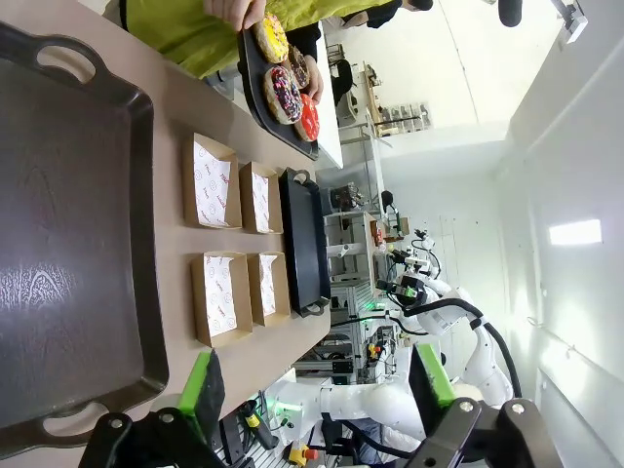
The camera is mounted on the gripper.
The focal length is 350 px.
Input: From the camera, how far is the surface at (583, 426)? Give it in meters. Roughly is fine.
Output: 1.9 m
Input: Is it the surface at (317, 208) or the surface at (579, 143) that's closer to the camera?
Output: the surface at (317, 208)
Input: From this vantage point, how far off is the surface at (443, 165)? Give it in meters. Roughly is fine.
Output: 4.4 m
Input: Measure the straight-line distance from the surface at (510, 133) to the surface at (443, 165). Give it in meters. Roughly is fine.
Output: 1.0 m
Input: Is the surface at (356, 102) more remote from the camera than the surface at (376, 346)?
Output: yes
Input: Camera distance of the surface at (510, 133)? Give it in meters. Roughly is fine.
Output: 3.5 m
